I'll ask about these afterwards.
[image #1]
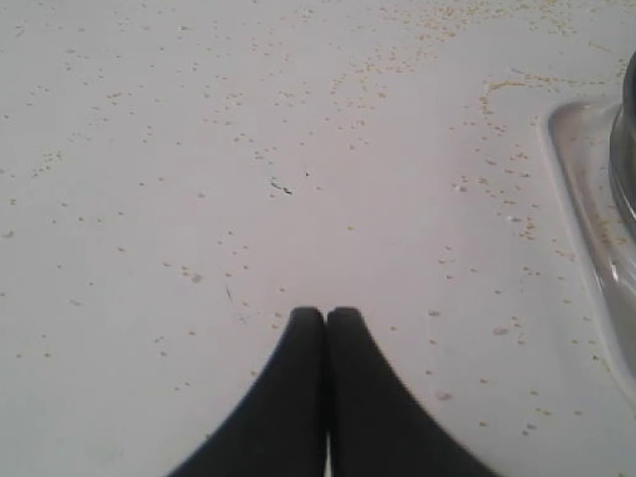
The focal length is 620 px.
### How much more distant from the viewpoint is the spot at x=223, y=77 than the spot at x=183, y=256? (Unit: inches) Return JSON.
{"answer_in": 3.8}

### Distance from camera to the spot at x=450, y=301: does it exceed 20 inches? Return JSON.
{"answer": false}

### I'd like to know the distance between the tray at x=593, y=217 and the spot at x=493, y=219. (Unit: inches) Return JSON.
{"answer_in": 1.8}

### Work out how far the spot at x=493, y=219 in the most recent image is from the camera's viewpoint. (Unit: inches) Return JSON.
{"answer_in": 11.9}

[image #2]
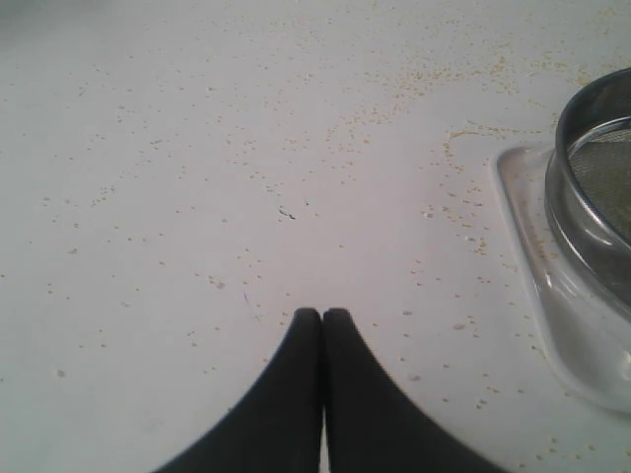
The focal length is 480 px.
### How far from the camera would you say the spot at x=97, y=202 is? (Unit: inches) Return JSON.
{"answer_in": 13.3}

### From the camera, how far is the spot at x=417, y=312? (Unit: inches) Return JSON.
{"answer_in": 10.4}

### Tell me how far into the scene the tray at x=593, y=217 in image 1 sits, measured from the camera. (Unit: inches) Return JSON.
{"answer_in": 11.7}

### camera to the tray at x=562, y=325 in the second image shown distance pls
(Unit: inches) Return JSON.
{"answer_in": 10.0}

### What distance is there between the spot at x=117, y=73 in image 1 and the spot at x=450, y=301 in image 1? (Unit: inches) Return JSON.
{"answer_in": 10.4}

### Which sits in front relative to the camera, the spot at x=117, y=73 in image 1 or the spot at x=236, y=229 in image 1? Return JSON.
{"answer": "spot at x=236, y=229 in image 1"}

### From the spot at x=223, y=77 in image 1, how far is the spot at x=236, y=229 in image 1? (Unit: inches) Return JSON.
{"answer_in": 5.2}

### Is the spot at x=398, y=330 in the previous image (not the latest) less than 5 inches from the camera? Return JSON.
{"answer": false}

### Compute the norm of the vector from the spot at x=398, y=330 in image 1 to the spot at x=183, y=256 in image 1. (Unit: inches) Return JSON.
{"answer_in": 4.2}

